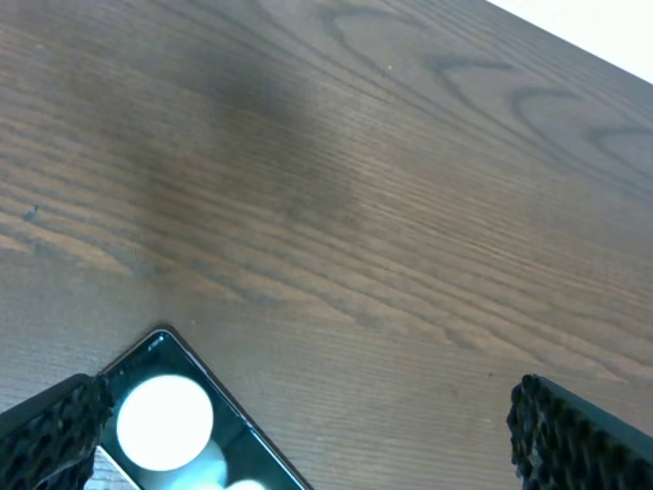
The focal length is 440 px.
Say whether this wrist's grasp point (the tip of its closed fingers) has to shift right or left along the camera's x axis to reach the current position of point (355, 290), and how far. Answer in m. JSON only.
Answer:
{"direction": "right", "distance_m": 0.026}

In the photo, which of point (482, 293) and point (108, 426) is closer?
point (108, 426)

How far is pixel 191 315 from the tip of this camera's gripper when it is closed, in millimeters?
212

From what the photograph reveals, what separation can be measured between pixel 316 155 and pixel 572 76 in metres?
0.325

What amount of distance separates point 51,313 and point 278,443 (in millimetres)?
165

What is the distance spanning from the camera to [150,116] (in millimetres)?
305

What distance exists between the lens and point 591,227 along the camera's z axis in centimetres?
44.8

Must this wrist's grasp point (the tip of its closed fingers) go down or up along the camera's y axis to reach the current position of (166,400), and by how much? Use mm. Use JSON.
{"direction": "down", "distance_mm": 62}

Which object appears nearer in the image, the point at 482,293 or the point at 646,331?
the point at 482,293

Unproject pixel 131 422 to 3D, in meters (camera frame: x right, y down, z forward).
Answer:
(-0.117, 0.106, 0.258)

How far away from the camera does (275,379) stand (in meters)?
0.302

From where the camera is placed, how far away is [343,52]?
37.7 cm

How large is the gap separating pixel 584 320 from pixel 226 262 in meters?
0.336

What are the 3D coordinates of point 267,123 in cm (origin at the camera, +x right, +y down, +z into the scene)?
(-4.6, -9.3, 33.7)

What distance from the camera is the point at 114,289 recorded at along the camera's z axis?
275 millimetres

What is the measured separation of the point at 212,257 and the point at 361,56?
219 mm

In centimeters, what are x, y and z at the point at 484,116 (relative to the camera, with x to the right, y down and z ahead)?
(15.0, -12.2, 42.4)

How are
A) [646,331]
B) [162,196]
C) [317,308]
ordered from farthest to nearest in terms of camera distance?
[646,331], [317,308], [162,196]

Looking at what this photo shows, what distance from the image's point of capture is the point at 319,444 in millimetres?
304

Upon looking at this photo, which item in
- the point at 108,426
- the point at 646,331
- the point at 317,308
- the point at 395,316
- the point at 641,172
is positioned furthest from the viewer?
the point at 641,172

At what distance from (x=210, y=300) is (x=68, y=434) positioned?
21.3 centimetres

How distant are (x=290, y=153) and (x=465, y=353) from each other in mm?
214

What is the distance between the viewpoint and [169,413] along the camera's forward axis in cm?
26.6

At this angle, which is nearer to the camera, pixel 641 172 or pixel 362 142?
pixel 362 142

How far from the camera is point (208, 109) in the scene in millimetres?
322

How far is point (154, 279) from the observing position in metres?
0.285

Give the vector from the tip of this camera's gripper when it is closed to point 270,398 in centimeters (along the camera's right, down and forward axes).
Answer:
(-3.4, 7.0, 20.3)
